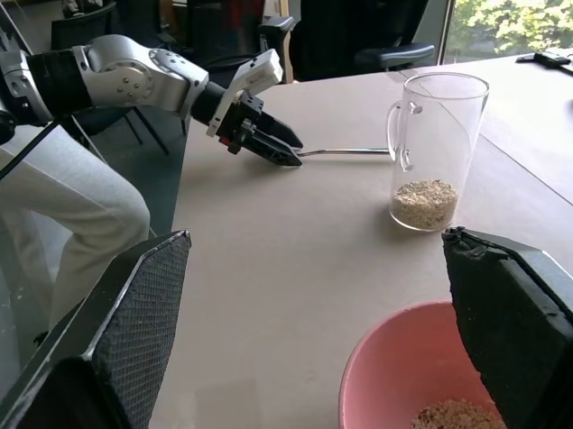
Is the spot at <109, 40> at less than 60 cm from the camera? Answer: yes
Between the spot at <280, 406> and the spot at <273, 247>, what's the distance? Tell me briefly. Answer: Just about 13.6 cm.
What is the Euclidean distance between the spot at <203, 413> and the spot at <109, 40>? Answer in a sentence. Answer: The distance is about 34.1 cm.
the depth at the spot at <153, 338>? Tell me briefly. Answer: Around 7.3 cm.
Where along the depth axis is the spot at <203, 413>, counting from the camera? Tell me briefly. Answer: Roughly 21.1 cm from the viewpoint.
Is the spot at <280, 406> farther from the camera than the spot at <171, 337>, or is it the other way around? Answer in a sentence. Answer: That would be the spot at <280, 406>.
Nearer to camera: the spot at <482, 278>, or the spot at <273, 247>? Tell me briefly. Answer: The spot at <482, 278>, I think.
How far are the spot at <171, 337> and the spot at <153, 338> from each other? Answer in a sentence. Answer: The distance is about 1.3 cm.
